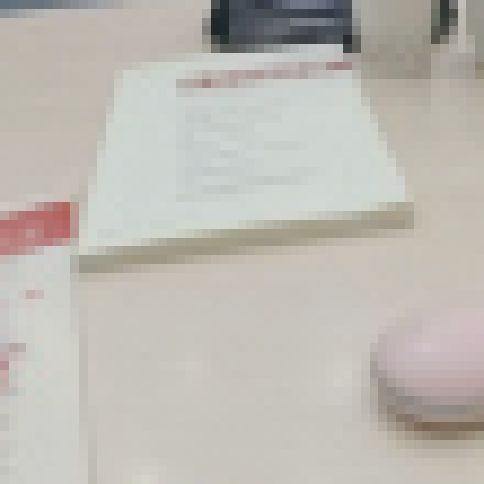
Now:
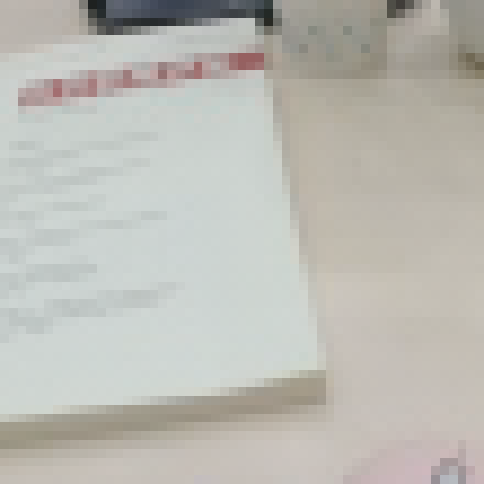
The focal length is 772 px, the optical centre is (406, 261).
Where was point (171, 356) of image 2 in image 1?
[320, 201]
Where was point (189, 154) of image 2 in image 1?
[311, 112]
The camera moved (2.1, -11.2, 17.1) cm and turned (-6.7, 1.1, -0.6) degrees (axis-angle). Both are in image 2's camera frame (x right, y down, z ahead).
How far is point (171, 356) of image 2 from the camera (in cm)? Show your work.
Same point in image 1: (320, 201)
Lens distortion: too large to triangulate
Estimated depth: about 23.7 cm
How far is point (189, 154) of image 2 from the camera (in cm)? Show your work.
Same point in image 1: (311, 112)
Lens distortion: too large to triangulate
Estimated depth: about 31.6 cm
